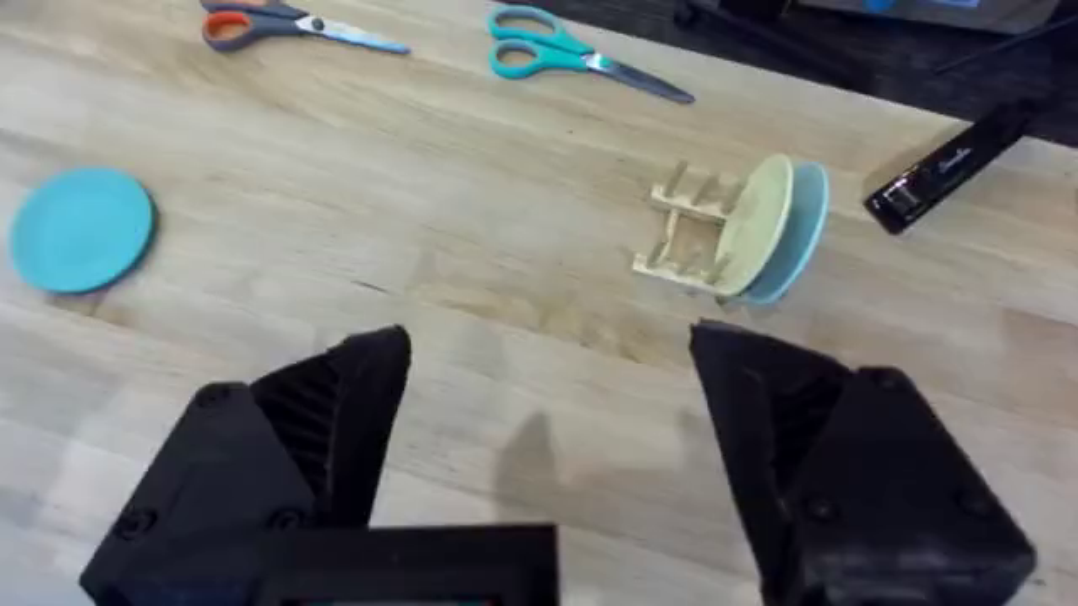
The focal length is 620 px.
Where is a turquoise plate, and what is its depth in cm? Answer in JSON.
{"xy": [80, 228], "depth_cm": 52.4}
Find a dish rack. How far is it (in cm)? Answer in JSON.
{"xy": [684, 236], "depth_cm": 53.9}
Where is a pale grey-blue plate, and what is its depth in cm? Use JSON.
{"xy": [809, 228], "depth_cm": 42.7}
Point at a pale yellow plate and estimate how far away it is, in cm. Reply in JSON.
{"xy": [757, 219], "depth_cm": 46.0}
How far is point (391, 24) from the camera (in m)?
0.601
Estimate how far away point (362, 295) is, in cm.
51.7
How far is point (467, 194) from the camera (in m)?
0.548
